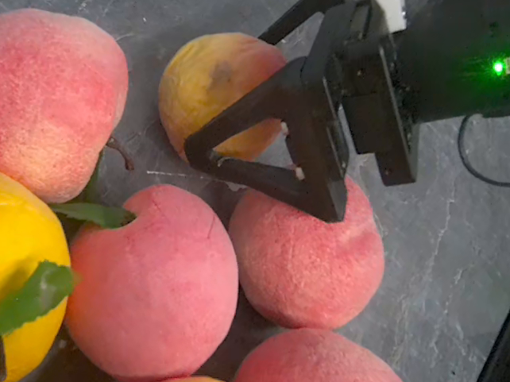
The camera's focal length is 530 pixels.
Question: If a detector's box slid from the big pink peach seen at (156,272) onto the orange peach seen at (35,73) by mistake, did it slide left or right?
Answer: left

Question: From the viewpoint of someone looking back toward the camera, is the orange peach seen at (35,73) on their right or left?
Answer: right

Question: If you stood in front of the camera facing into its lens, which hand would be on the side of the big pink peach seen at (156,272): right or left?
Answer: right

